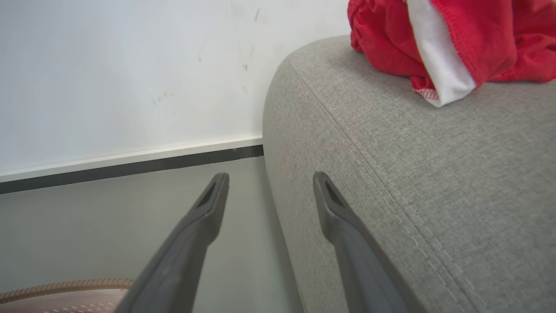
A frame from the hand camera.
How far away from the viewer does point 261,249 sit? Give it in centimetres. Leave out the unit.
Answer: 42.6
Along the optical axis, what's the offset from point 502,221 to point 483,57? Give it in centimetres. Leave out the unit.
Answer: 2.5
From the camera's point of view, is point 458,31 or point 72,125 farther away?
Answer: point 72,125
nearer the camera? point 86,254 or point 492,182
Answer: point 492,182
